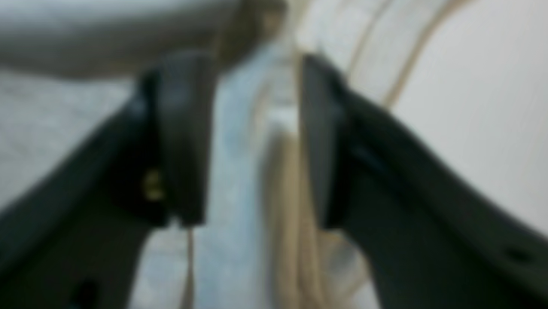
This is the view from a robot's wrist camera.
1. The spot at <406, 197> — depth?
7.2 cm
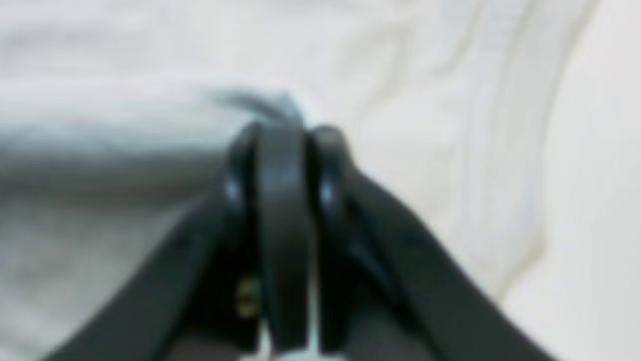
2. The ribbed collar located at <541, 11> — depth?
20.0 cm
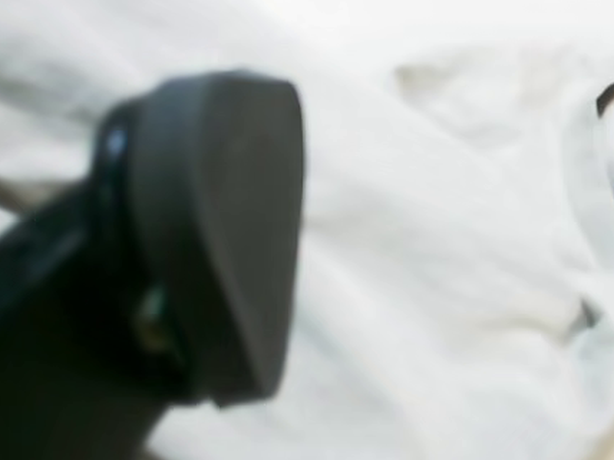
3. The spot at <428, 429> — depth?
27.3 cm
